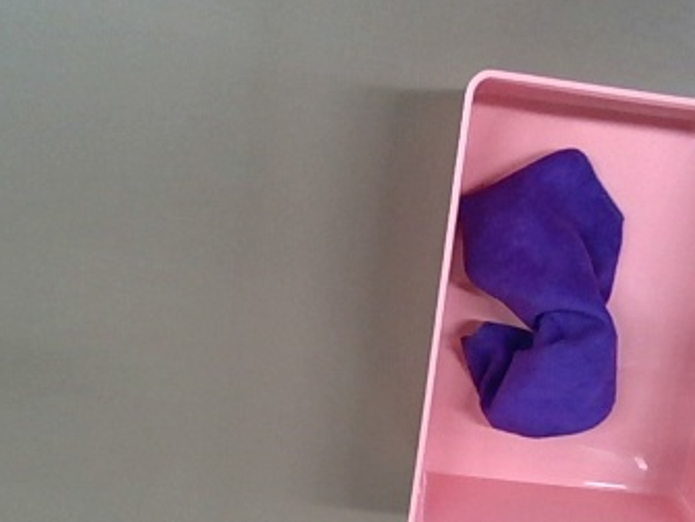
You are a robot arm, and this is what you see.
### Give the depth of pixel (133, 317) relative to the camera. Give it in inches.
24.8

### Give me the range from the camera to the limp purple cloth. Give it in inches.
21.0

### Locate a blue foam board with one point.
Can't see any blue foam board.

